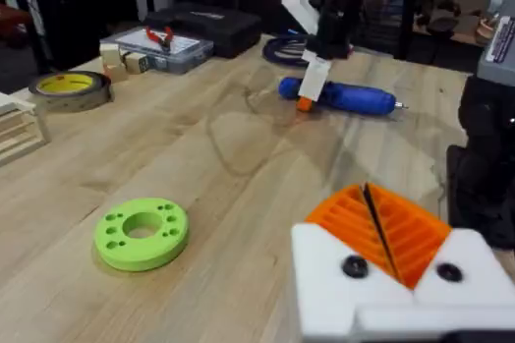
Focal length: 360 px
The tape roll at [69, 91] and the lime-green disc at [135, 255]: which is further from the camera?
The tape roll.
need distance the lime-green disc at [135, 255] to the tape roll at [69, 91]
Around 39 cm.
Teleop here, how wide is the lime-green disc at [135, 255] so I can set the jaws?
Around 9 cm.
